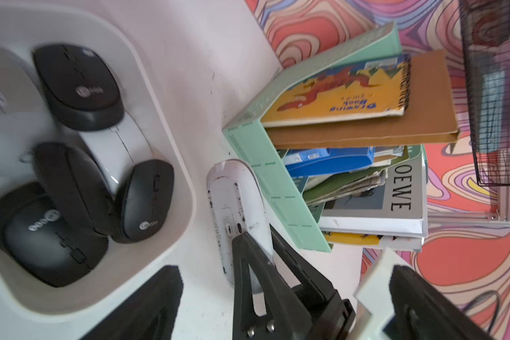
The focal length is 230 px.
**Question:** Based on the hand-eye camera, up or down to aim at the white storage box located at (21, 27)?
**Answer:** Looks like up.

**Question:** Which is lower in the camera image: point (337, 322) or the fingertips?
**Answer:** In the camera image, point (337, 322) appears lower than the fingertips.

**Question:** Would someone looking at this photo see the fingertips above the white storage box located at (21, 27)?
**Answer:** No.

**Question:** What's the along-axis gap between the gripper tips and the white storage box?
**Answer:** 176 millimetres in the pointing direction.

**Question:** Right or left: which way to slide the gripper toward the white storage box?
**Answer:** Left for the white storage box.

